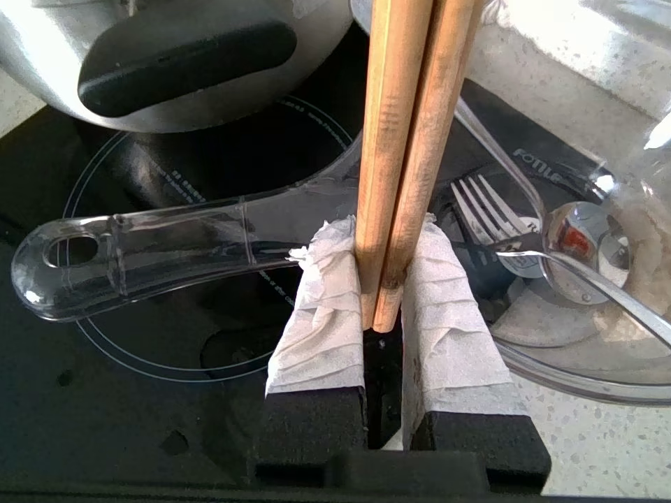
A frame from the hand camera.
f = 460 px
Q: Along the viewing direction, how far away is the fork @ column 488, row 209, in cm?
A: Somewhere near 24.6 centimeters.
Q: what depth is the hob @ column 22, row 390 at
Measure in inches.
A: The depth is 9.3 inches.
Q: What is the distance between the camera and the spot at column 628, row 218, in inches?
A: Roughly 10.0 inches.
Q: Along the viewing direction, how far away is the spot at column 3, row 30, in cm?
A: 20.0 centimeters.
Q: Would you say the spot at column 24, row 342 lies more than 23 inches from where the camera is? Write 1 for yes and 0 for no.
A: 0
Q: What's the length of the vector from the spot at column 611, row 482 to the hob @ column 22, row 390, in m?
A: Looks like 0.298 meters.
